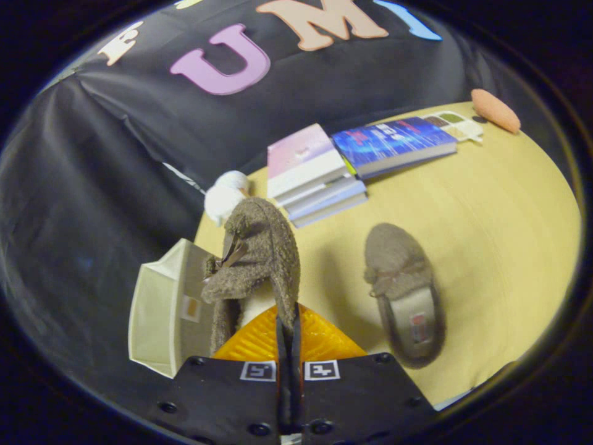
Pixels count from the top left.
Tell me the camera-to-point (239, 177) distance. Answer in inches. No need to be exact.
23
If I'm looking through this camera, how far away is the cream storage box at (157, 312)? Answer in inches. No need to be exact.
12
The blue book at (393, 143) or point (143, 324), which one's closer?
point (143, 324)
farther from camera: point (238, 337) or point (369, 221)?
point (369, 221)
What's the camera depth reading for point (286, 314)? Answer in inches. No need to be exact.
4
